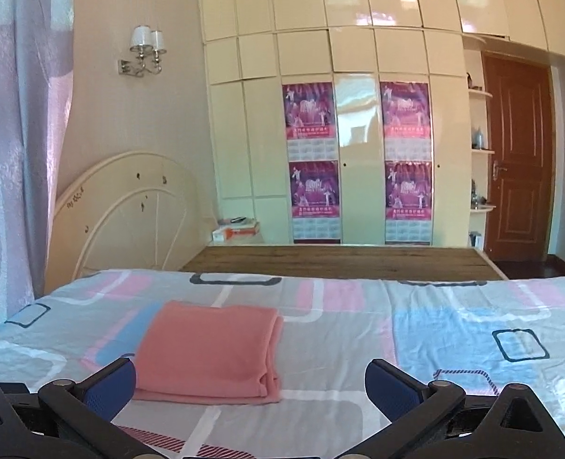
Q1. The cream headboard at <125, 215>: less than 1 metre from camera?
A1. no

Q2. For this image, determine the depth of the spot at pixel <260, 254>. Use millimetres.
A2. The camera is 2319 millimetres from the spot at pixel <260, 254>.

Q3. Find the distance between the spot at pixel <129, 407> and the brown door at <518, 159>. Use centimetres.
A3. Best guess: 371.5 centimetres.

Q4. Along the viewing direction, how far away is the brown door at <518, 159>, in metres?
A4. 2.880 metres.

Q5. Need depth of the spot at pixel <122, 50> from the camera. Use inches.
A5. 61.9 inches from the camera.

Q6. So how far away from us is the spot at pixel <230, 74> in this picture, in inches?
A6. It's roughly 104.9 inches from the lens.

